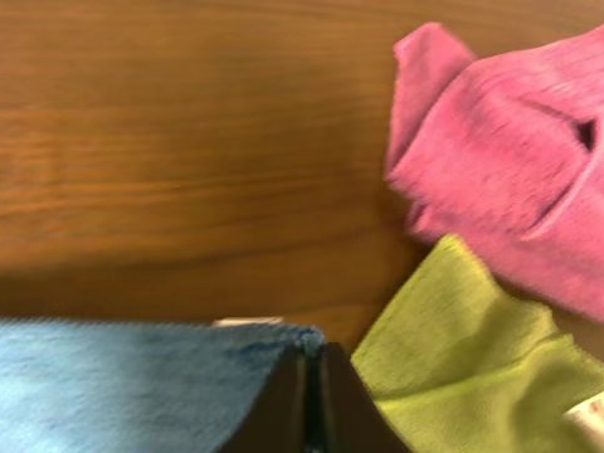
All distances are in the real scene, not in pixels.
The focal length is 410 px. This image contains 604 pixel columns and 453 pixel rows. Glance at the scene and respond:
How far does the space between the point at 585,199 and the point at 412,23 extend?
16.4cm

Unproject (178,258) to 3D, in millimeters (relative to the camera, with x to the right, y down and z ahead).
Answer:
(-54, 14, 180)

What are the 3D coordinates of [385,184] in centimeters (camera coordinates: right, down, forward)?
(4.6, -2.3, 22.5)

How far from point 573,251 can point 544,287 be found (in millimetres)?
23

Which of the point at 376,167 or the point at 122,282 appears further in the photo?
the point at 376,167

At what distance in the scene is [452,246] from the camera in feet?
0.666

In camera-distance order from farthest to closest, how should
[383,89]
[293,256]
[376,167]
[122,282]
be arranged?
[383,89]
[376,167]
[293,256]
[122,282]

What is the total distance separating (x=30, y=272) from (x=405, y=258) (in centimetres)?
16.9

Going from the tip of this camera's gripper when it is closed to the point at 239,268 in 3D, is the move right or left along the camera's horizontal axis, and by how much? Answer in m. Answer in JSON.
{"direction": "left", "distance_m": 0.029}

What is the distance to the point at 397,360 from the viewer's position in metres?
0.185

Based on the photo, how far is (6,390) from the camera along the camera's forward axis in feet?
0.464

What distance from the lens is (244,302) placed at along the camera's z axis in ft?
0.596

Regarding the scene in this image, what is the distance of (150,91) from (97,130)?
33 mm

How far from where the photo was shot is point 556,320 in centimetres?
22.3

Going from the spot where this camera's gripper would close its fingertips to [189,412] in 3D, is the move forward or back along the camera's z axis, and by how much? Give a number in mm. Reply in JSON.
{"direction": "forward", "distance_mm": 58}

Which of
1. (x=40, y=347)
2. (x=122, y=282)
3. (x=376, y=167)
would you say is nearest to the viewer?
(x=40, y=347)

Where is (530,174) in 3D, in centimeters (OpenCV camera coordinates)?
(11.2, -2.6, 19.8)

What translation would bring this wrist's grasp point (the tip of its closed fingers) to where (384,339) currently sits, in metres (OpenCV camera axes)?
(0.037, 0.018, 0.093)

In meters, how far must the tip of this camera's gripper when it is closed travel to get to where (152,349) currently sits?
0.085

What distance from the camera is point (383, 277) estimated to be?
20.5cm

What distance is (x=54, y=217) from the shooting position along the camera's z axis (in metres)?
0.171

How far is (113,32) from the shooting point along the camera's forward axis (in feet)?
0.689

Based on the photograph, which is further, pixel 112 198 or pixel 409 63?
pixel 409 63

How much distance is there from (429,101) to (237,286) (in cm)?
15.3

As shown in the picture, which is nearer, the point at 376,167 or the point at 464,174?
the point at 464,174

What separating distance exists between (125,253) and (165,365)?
5.1 cm

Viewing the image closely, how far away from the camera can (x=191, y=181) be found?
19.4 cm
